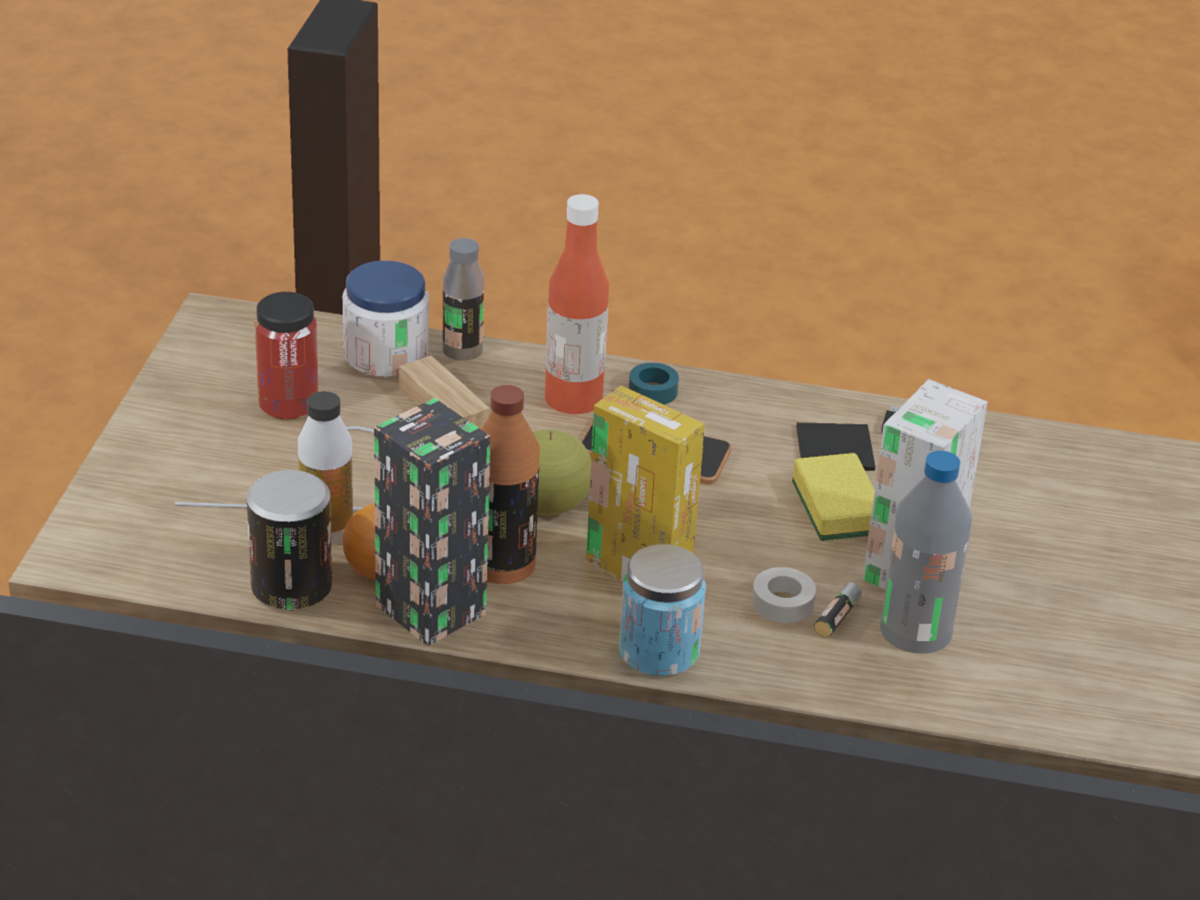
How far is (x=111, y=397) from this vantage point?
12.862ft

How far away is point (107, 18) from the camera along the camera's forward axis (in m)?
4.987

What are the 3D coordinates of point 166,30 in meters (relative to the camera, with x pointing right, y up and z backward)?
(-0.876, 0.848, -4.956)

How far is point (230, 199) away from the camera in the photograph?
4432 mm

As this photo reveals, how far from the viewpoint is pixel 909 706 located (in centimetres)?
215.5

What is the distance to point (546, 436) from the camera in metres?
2.324

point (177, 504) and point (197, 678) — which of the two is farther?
point (177, 504)

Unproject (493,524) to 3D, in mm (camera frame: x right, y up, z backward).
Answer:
(-97, -68, -2226)

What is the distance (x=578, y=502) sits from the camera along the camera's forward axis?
2330 millimetres

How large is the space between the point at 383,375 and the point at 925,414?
60.5 cm

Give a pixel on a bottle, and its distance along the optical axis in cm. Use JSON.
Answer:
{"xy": [577, 315], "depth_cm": 241.9}

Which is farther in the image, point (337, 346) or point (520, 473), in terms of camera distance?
point (337, 346)

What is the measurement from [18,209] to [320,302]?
2.616ft

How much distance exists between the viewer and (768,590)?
7.369 ft

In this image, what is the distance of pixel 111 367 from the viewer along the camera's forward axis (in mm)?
3988

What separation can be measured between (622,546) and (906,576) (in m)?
0.265

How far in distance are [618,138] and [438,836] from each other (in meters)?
2.870

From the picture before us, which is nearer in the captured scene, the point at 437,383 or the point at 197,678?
the point at 197,678
